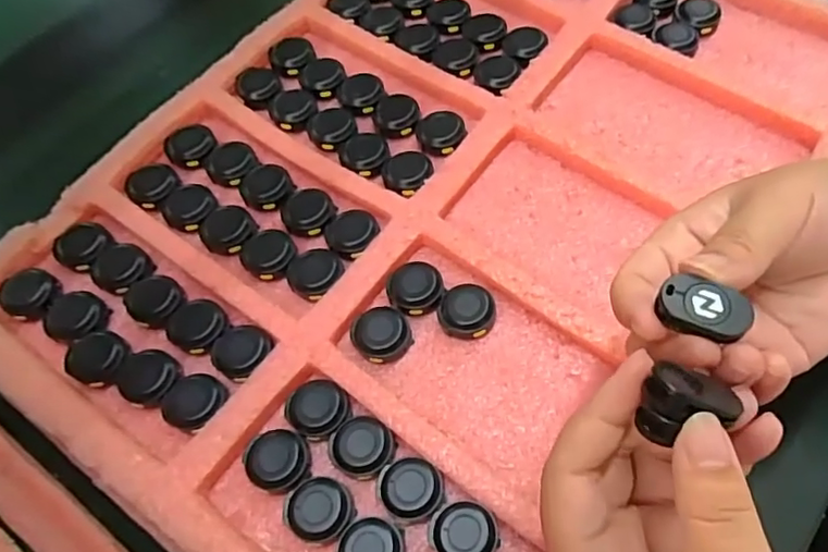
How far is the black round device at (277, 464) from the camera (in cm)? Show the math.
Opposite edges: (243, 460), (311, 460)
Real size ≈ 3.3 cm
Size in pixels = 311 − 243 = 68 px
Focal length ≈ 610 px
Distance = focal length × real size / size in pixels = 610 × 3.3 / 68 = 29.6 cm
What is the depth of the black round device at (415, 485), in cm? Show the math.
Opposite edges: (379, 490), (444, 490)
Real size ≈ 3.1 cm
Size in pixels = 444 − 379 = 65 px
Distance = focal length × real size / size in pixels = 610 × 3.1 / 65 = 29.1 cm
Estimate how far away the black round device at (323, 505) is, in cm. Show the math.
Opposite edges: (285, 509), (354, 509)
Real size ≈ 3.2 cm
Size in pixels = 354 − 285 = 69 px
Distance = focal length × real size / size in pixels = 610 × 3.2 / 69 = 28.3 cm
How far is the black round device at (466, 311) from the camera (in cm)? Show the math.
Opposite edges: (437, 311), (495, 311)
Real size ≈ 3.2 cm
Size in pixels = 495 − 437 = 58 px
Distance = focal length × real size / size in pixels = 610 × 3.2 / 58 = 33.7 cm
